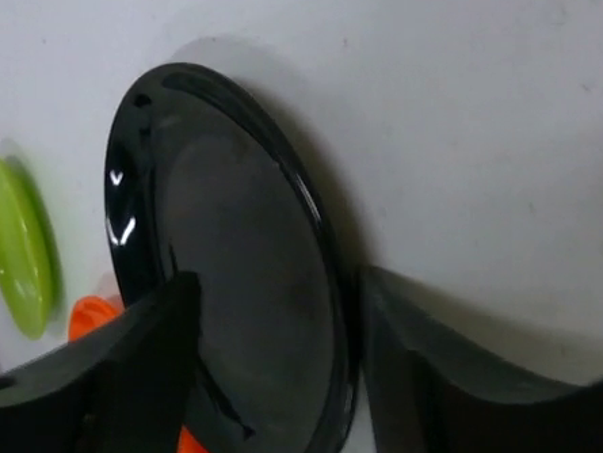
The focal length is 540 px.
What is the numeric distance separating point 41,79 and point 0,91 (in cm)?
9.7

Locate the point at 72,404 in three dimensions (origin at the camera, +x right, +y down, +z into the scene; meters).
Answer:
(-0.028, 0.022, 0.066)

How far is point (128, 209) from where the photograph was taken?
0.221m

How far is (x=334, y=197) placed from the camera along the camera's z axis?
152 millimetres

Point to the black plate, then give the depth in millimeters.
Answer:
[235,248], 180 millimeters

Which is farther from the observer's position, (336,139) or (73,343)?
(336,139)

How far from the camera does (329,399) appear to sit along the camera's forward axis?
15.4 cm

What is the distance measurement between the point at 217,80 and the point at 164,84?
25mm

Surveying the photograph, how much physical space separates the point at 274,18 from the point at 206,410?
0.150 metres

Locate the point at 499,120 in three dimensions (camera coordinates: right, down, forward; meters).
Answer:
(0.041, -0.022, 0.110)

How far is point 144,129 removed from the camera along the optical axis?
194 mm

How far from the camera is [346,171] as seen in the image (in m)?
0.146

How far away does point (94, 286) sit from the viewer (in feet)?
1.051

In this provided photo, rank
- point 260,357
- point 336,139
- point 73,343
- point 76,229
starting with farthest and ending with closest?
point 76,229 > point 260,357 > point 336,139 > point 73,343

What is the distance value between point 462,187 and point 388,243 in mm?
28

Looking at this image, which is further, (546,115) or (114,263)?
(114,263)

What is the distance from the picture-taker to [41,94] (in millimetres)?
318

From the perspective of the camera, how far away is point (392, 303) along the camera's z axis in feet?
0.371
